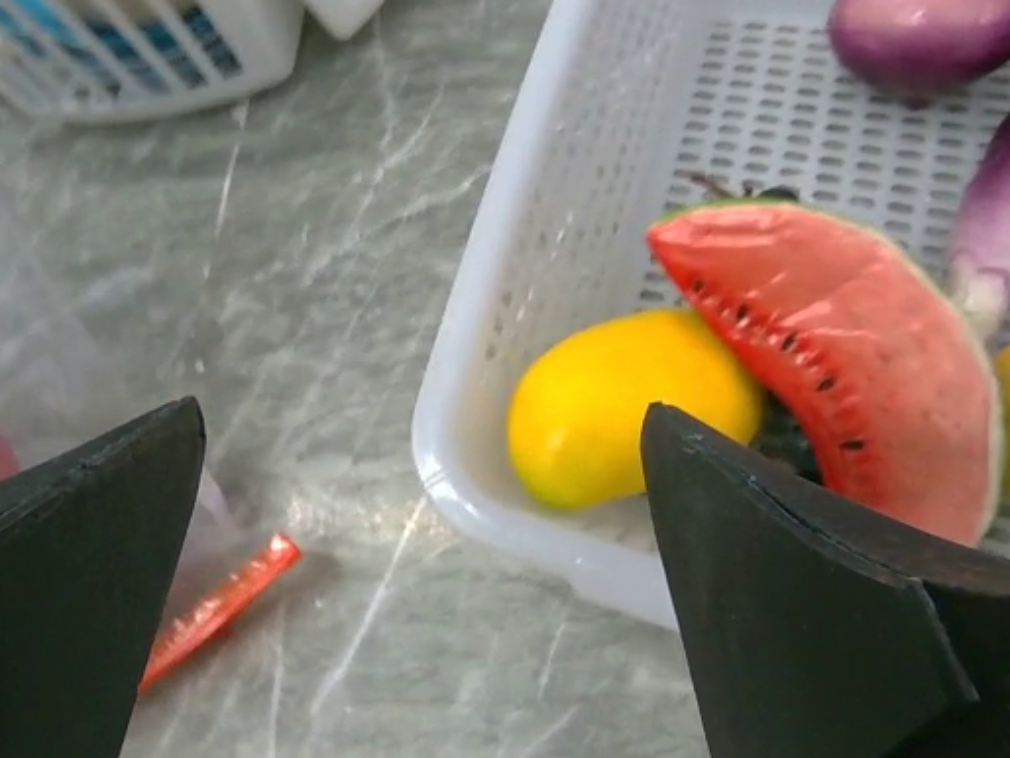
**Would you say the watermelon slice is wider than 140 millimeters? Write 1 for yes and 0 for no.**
0

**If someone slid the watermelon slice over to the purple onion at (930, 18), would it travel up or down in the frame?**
up

